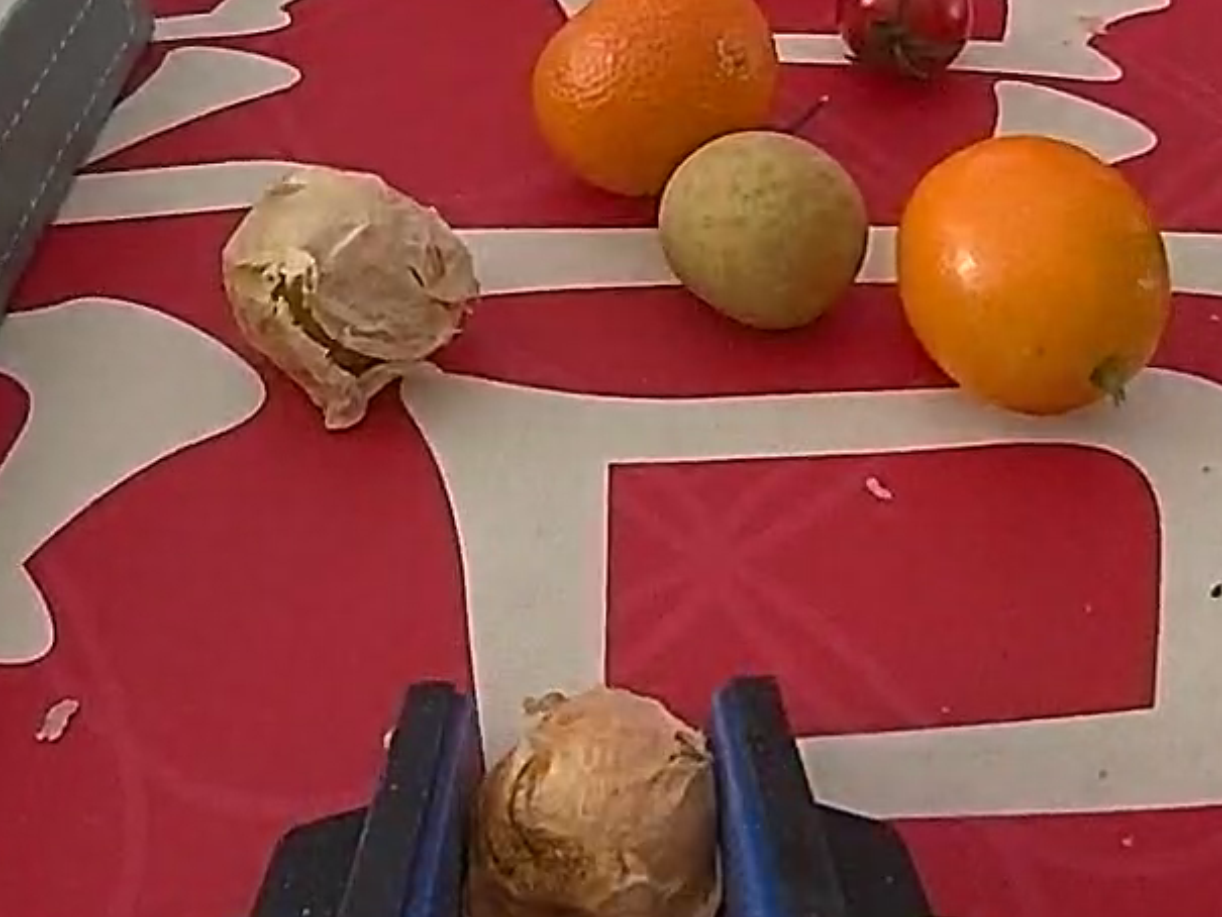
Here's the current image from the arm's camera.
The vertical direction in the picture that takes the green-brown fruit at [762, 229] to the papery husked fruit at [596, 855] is down.
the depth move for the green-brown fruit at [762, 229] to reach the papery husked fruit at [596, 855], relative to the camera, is closer
